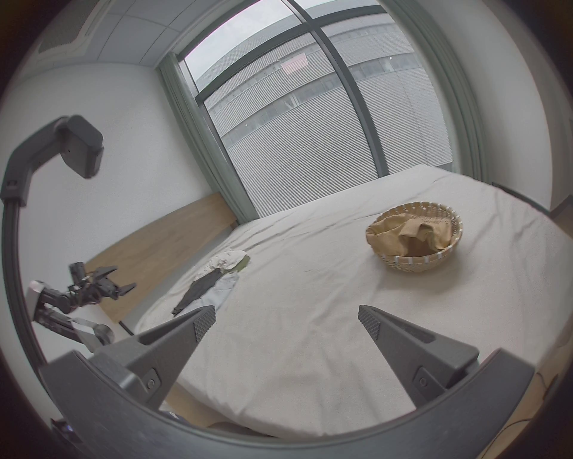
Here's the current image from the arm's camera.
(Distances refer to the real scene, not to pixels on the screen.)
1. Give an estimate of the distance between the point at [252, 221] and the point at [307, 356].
4.9 ft
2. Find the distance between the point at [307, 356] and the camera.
0.9 ft
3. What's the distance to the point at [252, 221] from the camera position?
5.5 ft
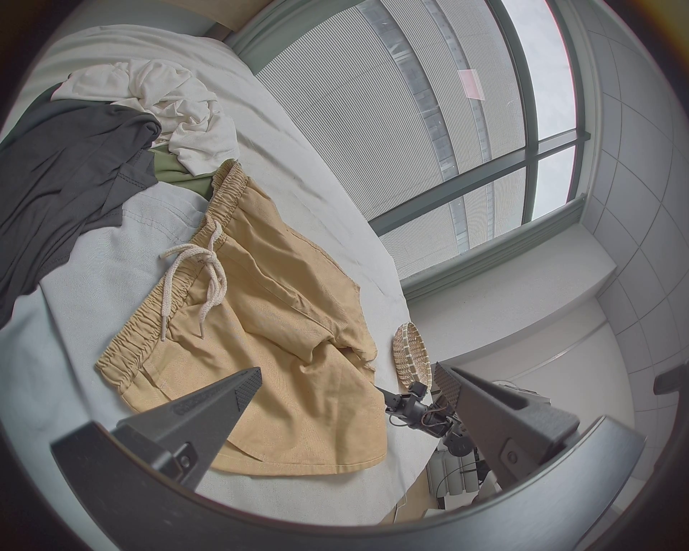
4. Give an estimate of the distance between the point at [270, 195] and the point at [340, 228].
1.1 ft
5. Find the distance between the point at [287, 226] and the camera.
1.3 ft
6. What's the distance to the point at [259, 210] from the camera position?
0.7 ft
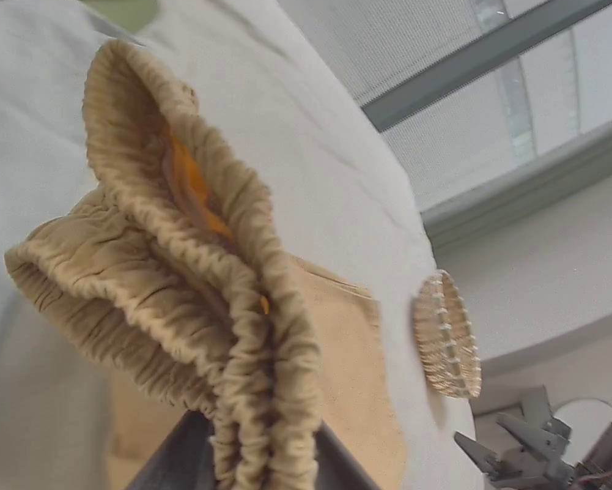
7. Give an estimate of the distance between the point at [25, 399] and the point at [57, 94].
0.5 ft
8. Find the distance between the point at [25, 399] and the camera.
0.3 ft
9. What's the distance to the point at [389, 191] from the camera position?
3.1 ft
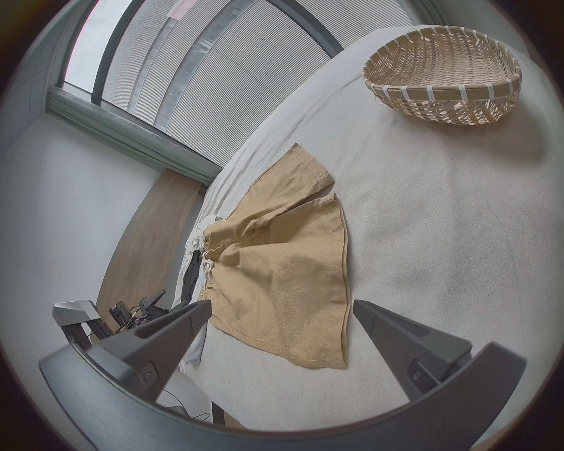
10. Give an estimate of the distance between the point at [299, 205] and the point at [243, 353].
1.0 ft
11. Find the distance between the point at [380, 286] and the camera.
0.4 ft
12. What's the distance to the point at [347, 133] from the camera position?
0.8 ft
